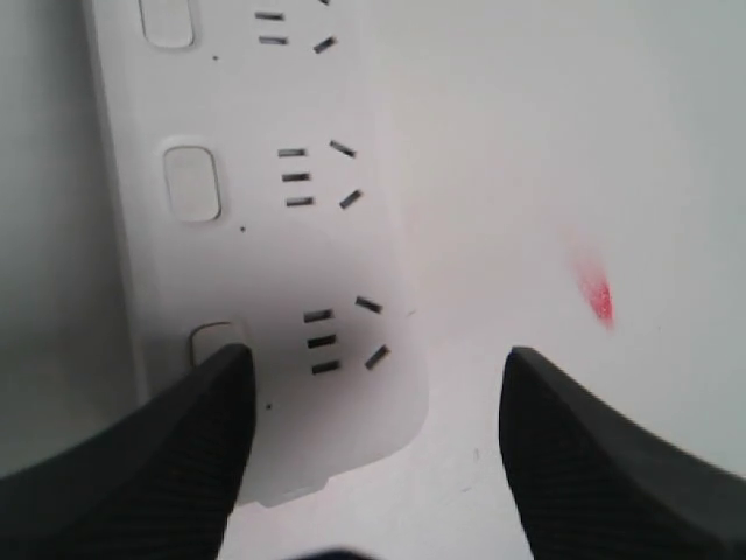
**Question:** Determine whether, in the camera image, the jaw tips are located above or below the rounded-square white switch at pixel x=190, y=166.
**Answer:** The jaw tips appear below the rounded-square white switch at pixel x=190, y=166 in the camera image.

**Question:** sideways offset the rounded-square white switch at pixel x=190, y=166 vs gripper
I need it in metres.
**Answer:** Something like 0.043 m left.

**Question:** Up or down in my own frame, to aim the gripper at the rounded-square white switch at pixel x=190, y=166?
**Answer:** It's up in the gripper's frame.

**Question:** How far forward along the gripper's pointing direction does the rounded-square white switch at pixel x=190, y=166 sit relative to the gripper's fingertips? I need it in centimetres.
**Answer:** Still 3.1 cm.

